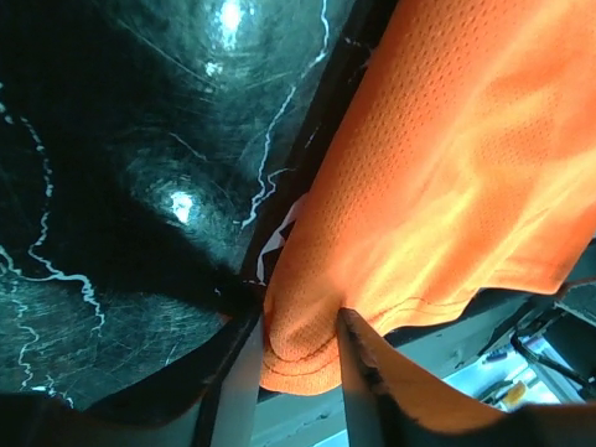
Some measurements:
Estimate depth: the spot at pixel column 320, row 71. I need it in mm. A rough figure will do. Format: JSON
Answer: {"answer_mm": 93}
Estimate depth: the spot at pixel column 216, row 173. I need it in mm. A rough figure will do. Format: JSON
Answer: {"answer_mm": 98}
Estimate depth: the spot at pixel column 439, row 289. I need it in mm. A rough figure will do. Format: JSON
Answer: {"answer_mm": 182}
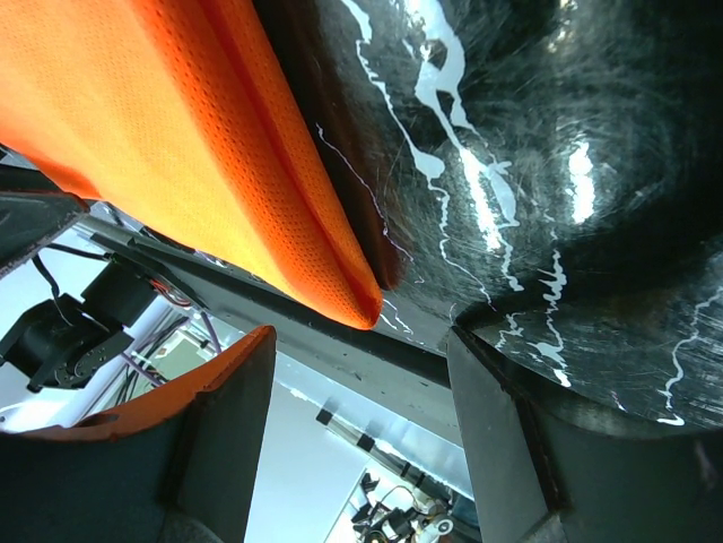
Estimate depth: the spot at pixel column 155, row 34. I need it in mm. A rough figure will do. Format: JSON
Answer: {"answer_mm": 70}
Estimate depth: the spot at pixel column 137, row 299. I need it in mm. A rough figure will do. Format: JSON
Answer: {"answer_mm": 482}
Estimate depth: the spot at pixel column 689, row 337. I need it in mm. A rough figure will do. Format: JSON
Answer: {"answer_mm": 86}
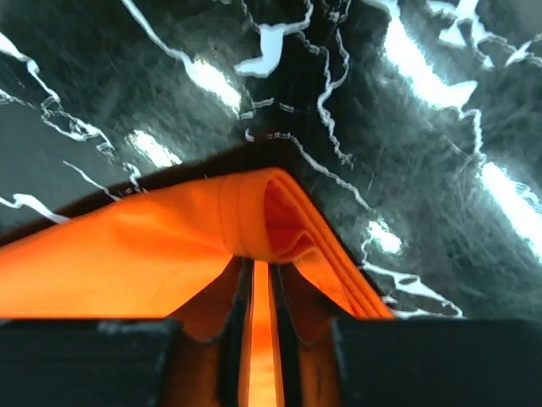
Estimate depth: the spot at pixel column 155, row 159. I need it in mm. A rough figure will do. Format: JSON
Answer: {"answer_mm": 125}
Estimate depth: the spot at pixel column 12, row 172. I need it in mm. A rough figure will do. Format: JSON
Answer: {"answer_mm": 136}
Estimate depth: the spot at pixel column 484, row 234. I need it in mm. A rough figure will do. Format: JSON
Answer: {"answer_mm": 133}
